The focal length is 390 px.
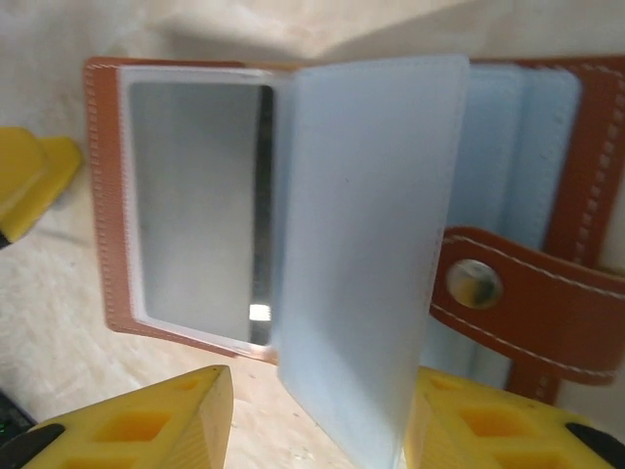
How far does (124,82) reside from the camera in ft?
0.41

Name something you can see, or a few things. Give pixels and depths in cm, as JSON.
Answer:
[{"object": "pale blue inner leaf", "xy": [366, 225], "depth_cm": 8.6}, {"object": "grey credit card", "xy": [190, 195], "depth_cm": 12.8}]

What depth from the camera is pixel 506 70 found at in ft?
0.27

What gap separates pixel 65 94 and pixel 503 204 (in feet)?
0.75

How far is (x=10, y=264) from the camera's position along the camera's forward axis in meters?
0.32

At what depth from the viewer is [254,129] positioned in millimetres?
115

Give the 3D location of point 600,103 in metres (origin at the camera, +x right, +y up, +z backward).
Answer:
(0.056, 0.026, -0.074)

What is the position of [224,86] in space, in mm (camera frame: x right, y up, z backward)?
(-27, 46, -115)

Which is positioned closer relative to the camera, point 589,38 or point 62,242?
point 589,38

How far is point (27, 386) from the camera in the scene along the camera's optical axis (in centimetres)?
36.4

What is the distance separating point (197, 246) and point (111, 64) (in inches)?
2.59

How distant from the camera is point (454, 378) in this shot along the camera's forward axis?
80 millimetres

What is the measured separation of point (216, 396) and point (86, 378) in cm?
24.5

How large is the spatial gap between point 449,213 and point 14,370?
462 millimetres

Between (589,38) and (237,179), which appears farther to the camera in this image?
(237,179)

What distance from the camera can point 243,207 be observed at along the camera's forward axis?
0.12 meters

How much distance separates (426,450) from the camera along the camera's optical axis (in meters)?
0.07

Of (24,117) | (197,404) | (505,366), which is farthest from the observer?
(24,117)
